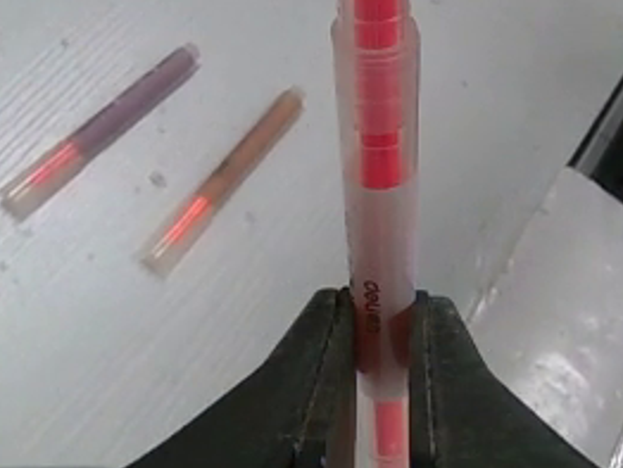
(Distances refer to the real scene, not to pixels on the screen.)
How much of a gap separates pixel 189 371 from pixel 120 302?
0.04 metres

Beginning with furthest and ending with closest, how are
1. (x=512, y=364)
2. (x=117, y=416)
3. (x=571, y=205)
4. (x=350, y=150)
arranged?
(x=571, y=205), (x=512, y=364), (x=117, y=416), (x=350, y=150)

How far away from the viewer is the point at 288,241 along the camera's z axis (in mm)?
450

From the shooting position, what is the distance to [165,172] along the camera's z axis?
0.45 meters

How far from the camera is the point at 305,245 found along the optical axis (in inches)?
17.77

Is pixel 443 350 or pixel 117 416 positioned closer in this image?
pixel 443 350

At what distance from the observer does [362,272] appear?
0.13 m

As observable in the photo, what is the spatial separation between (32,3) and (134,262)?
0.461 ft

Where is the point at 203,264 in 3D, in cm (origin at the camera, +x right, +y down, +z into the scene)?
(-4.8, 1.4, 43.6)

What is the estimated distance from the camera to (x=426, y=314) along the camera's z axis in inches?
5.05

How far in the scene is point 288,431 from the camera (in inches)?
3.56

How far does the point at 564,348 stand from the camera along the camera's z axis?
46.3 cm

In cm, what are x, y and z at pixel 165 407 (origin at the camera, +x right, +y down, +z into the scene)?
(-6.1, 7.4, 40.8)

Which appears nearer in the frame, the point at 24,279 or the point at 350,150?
the point at 350,150

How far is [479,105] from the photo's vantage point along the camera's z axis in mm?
507

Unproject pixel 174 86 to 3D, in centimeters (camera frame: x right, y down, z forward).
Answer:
(-6.6, -7.2, 46.5)

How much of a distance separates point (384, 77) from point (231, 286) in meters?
0.34

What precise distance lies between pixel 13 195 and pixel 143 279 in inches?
2.65

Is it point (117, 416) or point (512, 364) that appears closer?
point (117, 416)

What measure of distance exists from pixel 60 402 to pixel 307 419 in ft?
1.07

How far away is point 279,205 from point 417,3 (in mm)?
154

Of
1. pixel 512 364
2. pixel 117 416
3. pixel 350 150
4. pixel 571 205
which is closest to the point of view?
pixel 350 150

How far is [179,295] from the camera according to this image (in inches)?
16.84
